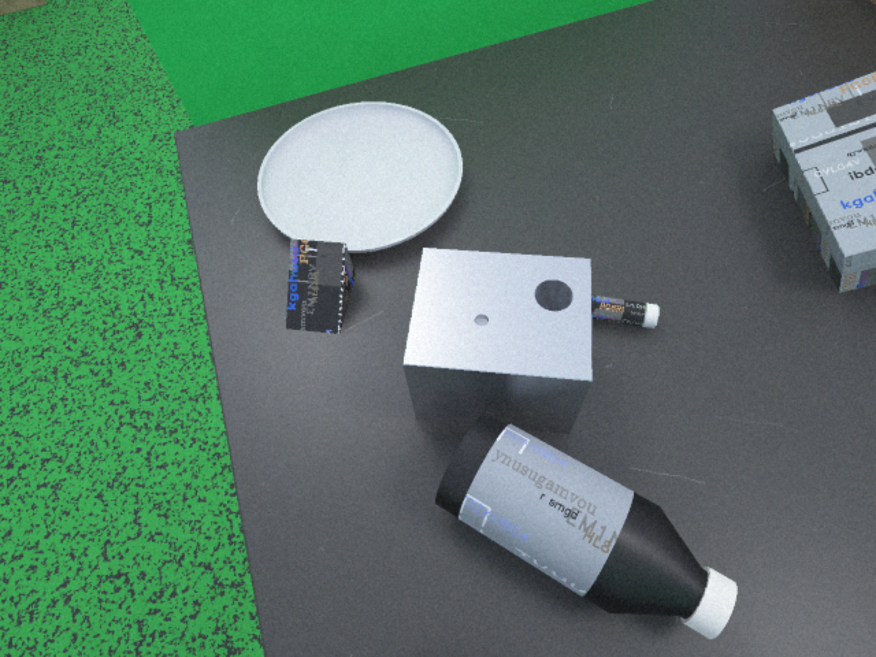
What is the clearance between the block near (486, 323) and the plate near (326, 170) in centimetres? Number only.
6.3
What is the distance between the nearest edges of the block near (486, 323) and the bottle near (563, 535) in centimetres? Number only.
0.4
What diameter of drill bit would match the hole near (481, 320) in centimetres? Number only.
0.8
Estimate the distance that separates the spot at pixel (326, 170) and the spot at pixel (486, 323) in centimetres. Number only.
24.8
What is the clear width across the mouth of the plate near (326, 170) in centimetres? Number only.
16.3
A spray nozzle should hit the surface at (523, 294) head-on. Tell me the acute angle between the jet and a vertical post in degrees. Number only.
0
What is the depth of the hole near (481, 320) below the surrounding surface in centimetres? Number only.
0.4
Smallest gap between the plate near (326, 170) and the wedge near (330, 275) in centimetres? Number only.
1.0
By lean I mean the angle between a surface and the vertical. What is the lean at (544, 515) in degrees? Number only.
67
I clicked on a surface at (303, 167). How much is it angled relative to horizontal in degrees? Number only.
0
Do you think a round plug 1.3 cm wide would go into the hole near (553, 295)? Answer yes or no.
Yes
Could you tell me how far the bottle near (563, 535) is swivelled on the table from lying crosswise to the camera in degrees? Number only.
32
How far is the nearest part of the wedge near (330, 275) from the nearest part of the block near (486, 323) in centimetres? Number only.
6.3
